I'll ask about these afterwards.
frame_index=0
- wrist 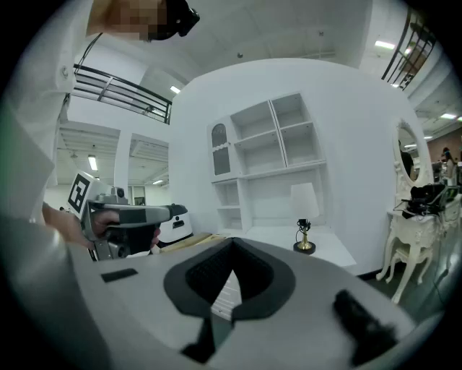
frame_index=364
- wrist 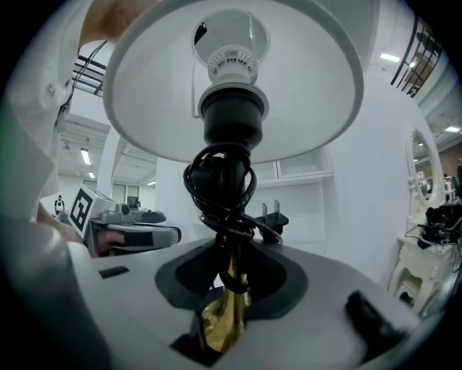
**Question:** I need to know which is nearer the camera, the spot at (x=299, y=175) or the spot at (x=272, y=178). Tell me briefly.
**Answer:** Closer: the spot at (x=299, y=175)

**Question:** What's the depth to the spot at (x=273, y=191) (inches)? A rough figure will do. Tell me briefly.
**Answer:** Roughly 32 inches.

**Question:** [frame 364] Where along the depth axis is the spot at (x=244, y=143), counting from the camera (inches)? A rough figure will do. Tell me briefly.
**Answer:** 4 inches or so.

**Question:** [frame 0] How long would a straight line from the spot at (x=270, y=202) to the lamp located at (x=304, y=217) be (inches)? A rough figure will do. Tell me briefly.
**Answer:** About 23 inches.

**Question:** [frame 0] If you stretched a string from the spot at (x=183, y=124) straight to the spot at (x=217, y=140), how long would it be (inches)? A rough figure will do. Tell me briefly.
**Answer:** Looks like 50 inches.

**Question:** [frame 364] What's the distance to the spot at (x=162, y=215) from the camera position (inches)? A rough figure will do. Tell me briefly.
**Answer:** 46 inches or so.

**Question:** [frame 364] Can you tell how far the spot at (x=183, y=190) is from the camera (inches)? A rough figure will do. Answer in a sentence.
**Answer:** I'd say 51 inches.

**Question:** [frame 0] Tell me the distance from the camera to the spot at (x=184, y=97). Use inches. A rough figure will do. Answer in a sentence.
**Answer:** I'd say 76 inches.

